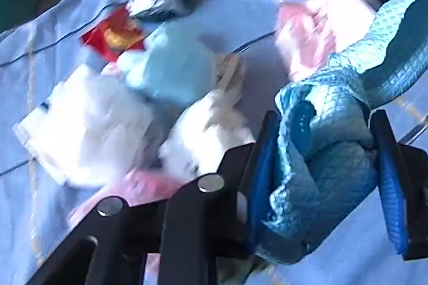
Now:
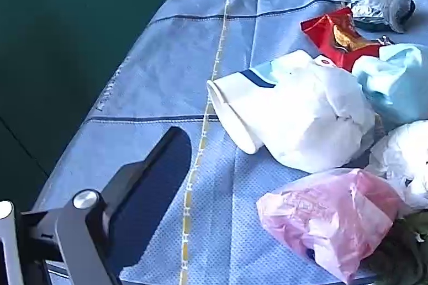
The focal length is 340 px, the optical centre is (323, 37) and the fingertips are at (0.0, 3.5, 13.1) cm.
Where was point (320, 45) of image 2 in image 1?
[104, 53]
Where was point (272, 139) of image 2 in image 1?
[64, 163]
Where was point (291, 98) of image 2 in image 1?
[62, 118]
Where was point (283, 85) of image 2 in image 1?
[57, 107]
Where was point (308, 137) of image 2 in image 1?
[85, 151]
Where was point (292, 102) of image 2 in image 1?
[63, 122]
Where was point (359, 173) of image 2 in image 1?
[133, 175]
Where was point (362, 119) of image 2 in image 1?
[135, 117]
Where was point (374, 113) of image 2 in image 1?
[149, 107]
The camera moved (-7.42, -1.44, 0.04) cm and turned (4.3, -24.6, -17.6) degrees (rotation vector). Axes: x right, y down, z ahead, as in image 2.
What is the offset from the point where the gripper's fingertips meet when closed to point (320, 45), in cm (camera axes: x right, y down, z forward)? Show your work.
Same point in image 1: (104, 53)
Lens distortion: too large to triangulate
Estimated depth ~ 33.8 cm
Right of the camera = (x - centre x) * depth / focal length = (320 - 323) * 33.8 / 340 = -0.3 cm
Down from the camera = (y - centre y) * depth / focal length = (45 - 37) * 33.8 / 340 = 0.8 cm
Offset = (right, down, depth) - fingertips = (-0.3, 0.8, 33.8) - (0.0, 3.5, 13.1) = (-0.3, -2.7, 20.7) cm
Between the fingers? no
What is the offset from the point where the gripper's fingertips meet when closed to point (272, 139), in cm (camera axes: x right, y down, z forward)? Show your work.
Same point in image 1: (64, 163)
Lens distortion: too large to triangulate
Estimated depth ~ 22.2 cm
Right of the camera ~ -3.5 cm
Down from the camera ~ 6.9 cm
Offset = (right, down, depth) - fingertips = (-3.5, 6.9, 22.2) - (0.0, 3.5, 13.1) = (-3.5, 3.4, 9.1) cm
Between the fingers? no
